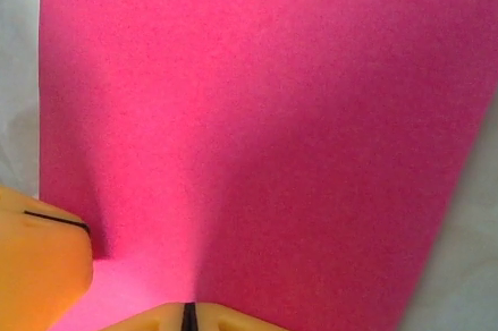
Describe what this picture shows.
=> A bright pink, paper-like sheet lies on a pale surface, with parts of a yellow-orange gripper showing at the left and bottom edges.
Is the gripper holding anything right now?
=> No, the gripper doesn't appear to be holding anything.
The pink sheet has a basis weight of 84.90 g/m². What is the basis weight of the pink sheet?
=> 84.90 g/m²
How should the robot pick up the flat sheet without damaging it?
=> Grip it gently by an edge and lift slowly so it doesn't crease or tear.
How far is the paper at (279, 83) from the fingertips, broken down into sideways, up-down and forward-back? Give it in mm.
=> right: 14, up: 51, forward: 2
